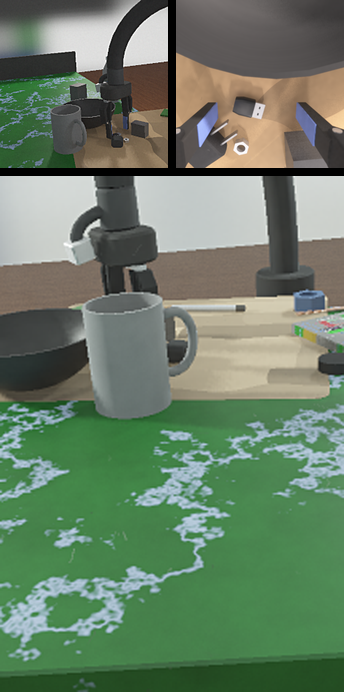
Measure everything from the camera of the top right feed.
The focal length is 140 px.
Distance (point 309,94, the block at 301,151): 4.8 cm
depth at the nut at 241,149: 13.6 cm
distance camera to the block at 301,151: 10.8 cm
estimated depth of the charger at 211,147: 11.3 cm
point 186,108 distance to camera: 12.8 cm
